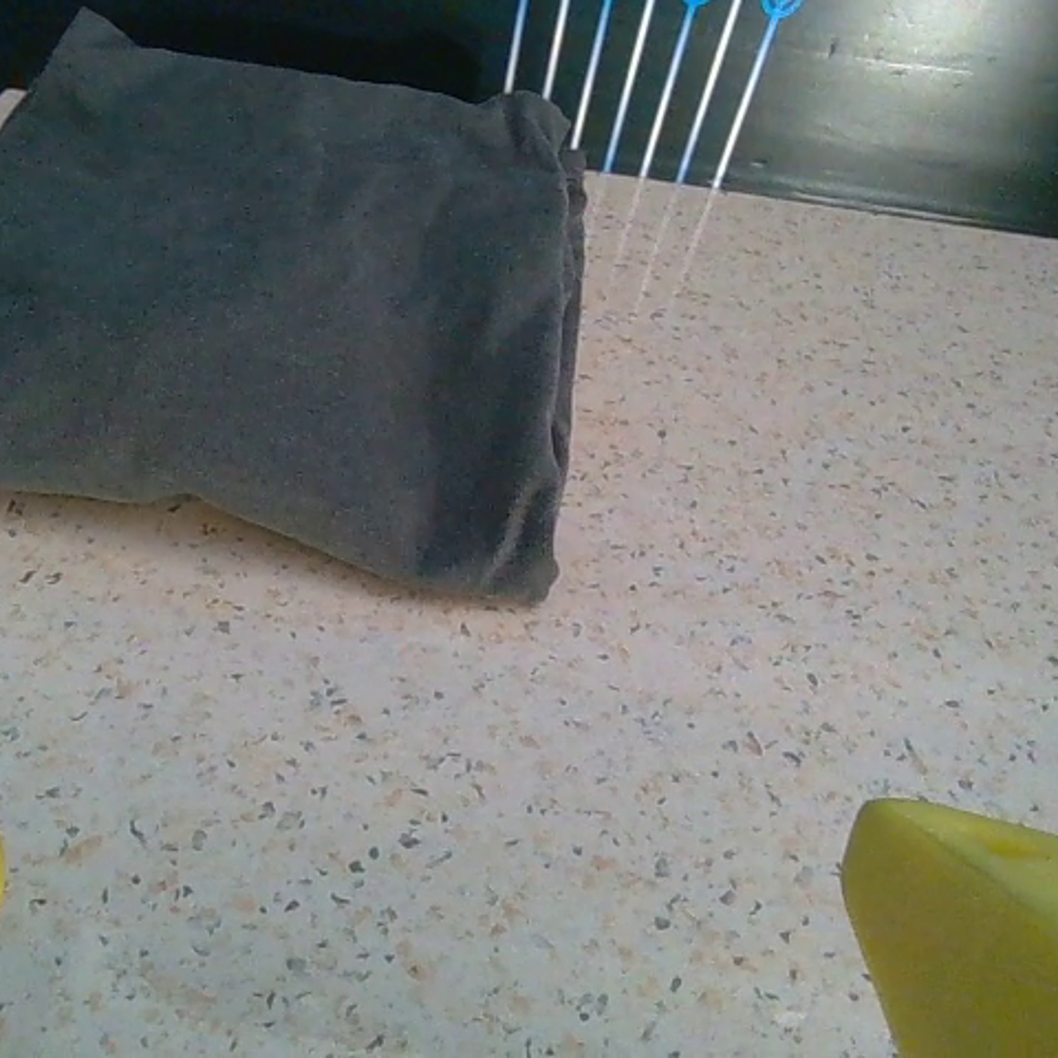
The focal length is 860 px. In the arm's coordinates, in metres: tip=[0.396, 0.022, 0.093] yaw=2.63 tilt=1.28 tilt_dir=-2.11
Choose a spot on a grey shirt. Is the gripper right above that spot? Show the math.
Grey shirt: pixel (210, 331)
Where the gripper would land: (364, 1056)
Error right in the image ≈ -0.054 m
Error up in the image ≈ 0.162 m
Image right, in the arm's axes = (cos(yaw), sin(yaw)) = (cos(2.63), sin(2.63)) = (-0.872, 0.490)
Image up, in the arm's axes = (-sin(yaw), cos(yaw)) = (-0.490, -0.872)
Move = error right * image right + error up * image up = -0.054 * (-0.872, 0.490) + 0.162 * (-0.490, -0.872) = (-0.032, -0.168) m
Target = tip + move = (0.396, 0.022) + (-0.032, -0.168) = (0.364, -0.146) m
Length of the move = sqrt((-0.032)^2 + (-0.168)^2) = 0.171 m
Lined up (within 0.02 m)? 0.171 >= 0.02, so no
